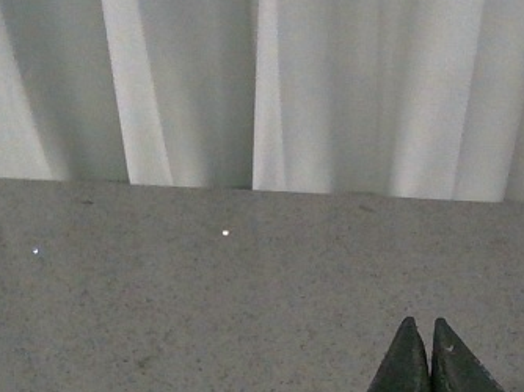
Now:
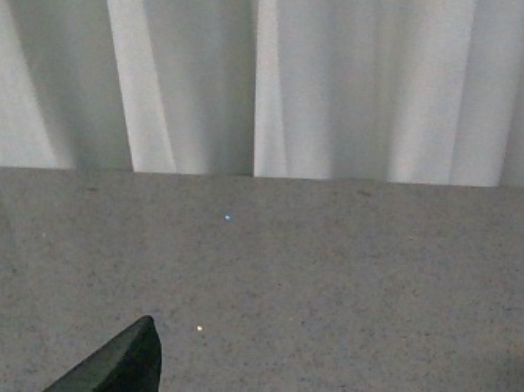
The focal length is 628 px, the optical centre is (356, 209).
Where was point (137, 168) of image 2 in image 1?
[133, 180]
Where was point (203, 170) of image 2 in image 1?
[200, 182]
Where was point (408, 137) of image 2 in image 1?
[411, 150]
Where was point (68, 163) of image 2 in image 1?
[62, 175]
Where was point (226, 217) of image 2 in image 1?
[224, 232]
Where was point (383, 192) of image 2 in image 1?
[385, 207]
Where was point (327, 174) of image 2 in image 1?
[327, 188]
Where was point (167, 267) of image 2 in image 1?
[162, 285]
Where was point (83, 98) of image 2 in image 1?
[79, 107]
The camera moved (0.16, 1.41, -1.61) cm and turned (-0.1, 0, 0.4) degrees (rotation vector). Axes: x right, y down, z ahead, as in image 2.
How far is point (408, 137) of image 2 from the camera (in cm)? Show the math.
Same point in image 1: (411, 150)
Lens distortion: small
Without the rotation = (411, 150) rotated by (0.1, 0, -0.4) degrees = (411, 149)
Disparity in y = 149 - 137 = 12 px
Pixels from centre = 149 - 209 = -60 px
Depth = (focal length * move down - pixels from centre * move ahead) / disparity = (628 * 1.41 - (-60) * (-1.61)) / 12 = (885.48 - 96.6) / 12 = 788.88 / 12 = 65.7 cm
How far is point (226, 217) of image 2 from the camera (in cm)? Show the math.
Same point in image 1: (224, 232)
Lens distortion: small
Without the rotation = (224, 232) rotated by (0.1, 0, -0.4) degrees = (224, 232)
Disparity in y = 232 - 217 = 15 px
Pixels from centre = 232 - 209 = 23 px
Depth = (focal length * move down - pixels from centre * move ahead) / disparity = (628 * 1.41 - 23 * (-1.61)) / 15 = (885.48 - (-37.03)) / 15 = 922.51 / 15 = 61.5 cm
